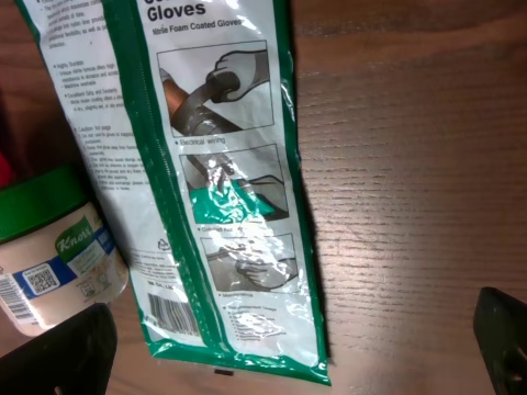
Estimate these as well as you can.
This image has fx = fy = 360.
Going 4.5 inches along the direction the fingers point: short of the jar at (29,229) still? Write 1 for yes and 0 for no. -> 0
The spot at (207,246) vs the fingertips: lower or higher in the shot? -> Higher.
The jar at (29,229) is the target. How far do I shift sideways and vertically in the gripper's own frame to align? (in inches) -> 5.2 inches to the left and 0.8 inches down.
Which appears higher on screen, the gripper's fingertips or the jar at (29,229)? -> The jar at (29,229).
